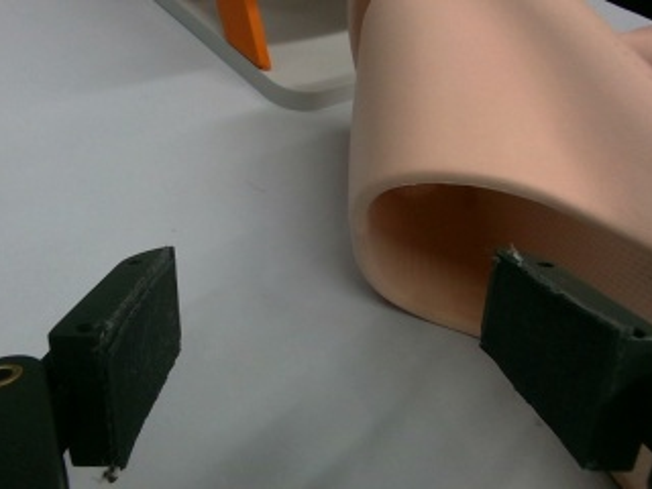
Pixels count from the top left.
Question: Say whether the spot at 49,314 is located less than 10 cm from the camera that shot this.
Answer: No.

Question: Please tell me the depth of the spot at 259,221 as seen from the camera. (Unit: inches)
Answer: Around 7.5 in.

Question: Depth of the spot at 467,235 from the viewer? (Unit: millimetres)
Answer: Around 196 mm.

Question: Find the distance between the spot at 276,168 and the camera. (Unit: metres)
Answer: Around 0.216 m.

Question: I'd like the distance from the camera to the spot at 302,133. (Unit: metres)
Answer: Around 0.239 m.

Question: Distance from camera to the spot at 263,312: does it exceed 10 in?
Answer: No.

